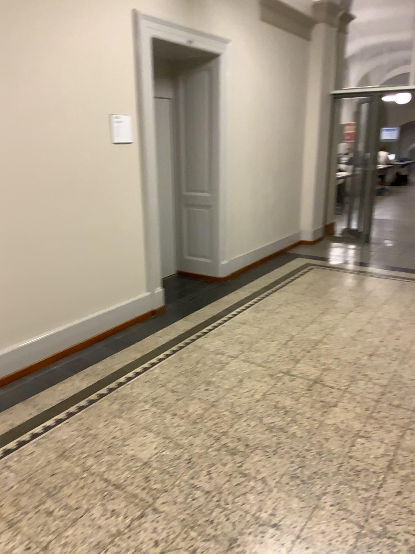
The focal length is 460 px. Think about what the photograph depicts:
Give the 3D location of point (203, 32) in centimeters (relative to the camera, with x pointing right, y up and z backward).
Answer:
(-3, 219, -420)

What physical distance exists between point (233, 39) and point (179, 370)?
11.0 feet

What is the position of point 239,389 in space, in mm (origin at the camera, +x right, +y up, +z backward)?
(212, -755, -2916)

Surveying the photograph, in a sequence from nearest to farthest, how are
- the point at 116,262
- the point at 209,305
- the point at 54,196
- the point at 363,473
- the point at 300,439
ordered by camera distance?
the point at 363,473 → the point at 300,439 → the point at 54,196 → the point at 116,262 → the point at 209,305

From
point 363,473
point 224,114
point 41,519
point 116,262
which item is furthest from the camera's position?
point 224,114

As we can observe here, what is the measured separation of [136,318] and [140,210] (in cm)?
94

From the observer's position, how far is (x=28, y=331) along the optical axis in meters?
3.14

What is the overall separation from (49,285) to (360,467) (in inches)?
90.0

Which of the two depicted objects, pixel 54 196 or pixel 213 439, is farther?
pixel 54 196

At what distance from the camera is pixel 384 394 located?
9.35ft

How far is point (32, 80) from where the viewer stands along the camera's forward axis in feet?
9.45

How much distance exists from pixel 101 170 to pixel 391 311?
2.80 metres

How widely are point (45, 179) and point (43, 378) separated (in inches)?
52.3

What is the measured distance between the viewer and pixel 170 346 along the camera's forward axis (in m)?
3.55

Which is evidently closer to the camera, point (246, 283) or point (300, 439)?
point (300, 439)

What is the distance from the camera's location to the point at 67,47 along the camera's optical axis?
121 inches

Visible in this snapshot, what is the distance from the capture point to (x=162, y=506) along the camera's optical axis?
1.98m

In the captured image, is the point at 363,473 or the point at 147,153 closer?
the point at 363,473

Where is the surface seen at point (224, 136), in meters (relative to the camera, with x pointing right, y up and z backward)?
(0.19, 1.40, -4.78)

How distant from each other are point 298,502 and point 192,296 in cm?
280

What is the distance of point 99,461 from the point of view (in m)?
2.27

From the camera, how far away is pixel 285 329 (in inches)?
151

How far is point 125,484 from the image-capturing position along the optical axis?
2109mm
